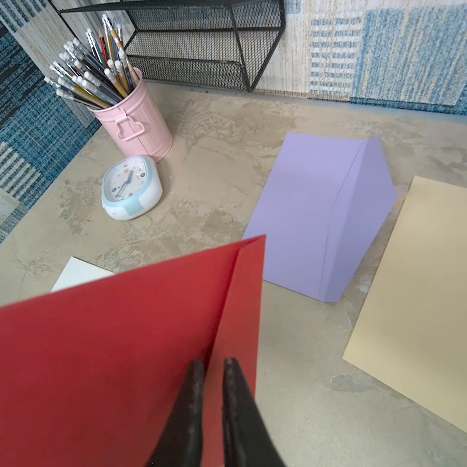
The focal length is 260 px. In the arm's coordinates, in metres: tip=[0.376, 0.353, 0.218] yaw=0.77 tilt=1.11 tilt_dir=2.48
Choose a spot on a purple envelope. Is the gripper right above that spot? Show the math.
Purple envelope: at (327, 198)
Where the gripper would land: (219, 383)
Error right in the picture ≈ 0.100 m
Error up in the picture ≈ 0.217 m
Picture right, in the arm's axes = (cos(yaw), sin(yaw)) = (cos(0.77), sin(0.77)) = (0.718, 0.696)
Picture up, in the arm's axes = (-sin(yaw), cos(yaw)) = (-0.696, 0.718)
Move = error right · picture right + error up · picture up = 0.100 · (0.718, 0.696) + 0.217 · (-0.696, 0.718) = (-0.079, 0.225) m
New position = tip + move = (0.376, 0.353) + (-0.079, 0.225) = (0.297, 0.578) m
Distance to move = √((-0.079)² + 0.225²) = 0.238 m
Lined up (within 0.02 m)? 0.238 ≥ 0.02, so no
